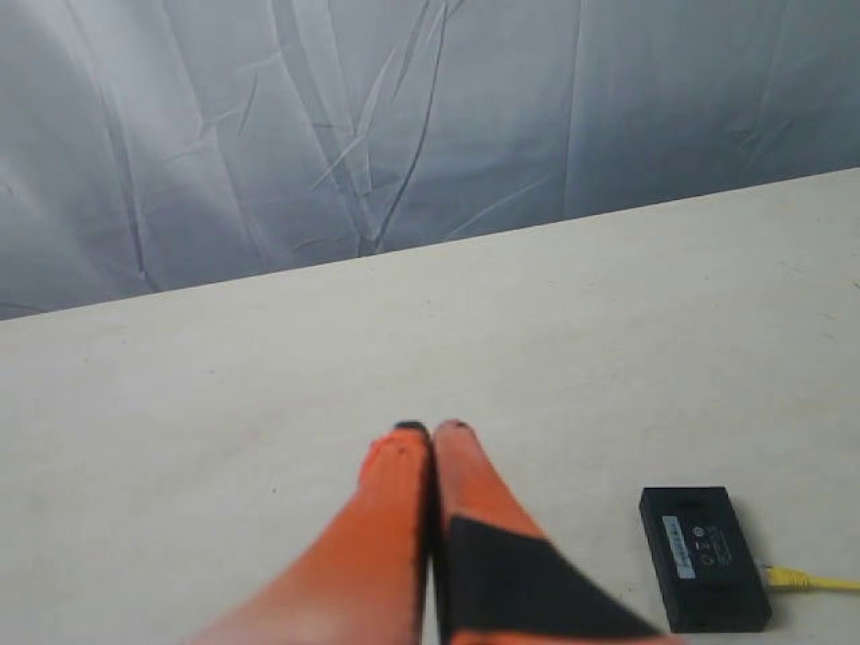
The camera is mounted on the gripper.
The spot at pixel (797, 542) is 0.00m above the table.
